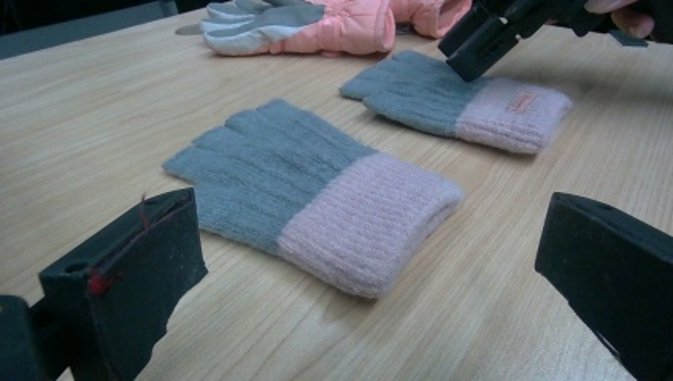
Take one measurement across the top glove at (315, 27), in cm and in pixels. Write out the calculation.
Physical span ≈ 19.7 cm
Edges: (202, 27), (394, 27)
Span in pixels = 394 − 202 = 192 px
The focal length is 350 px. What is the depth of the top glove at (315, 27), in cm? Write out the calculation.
Distance = focal length × physical span / span in pixels = 350 × 19.7 / 192 = 35.9 cm
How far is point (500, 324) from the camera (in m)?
0.130
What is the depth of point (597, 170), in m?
0.196
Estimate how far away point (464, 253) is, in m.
0.156
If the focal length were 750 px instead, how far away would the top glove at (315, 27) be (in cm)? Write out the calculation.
Distance = focal length × physical span / span in pixels = 750 × 19.7 / 192 = 77.0 cm
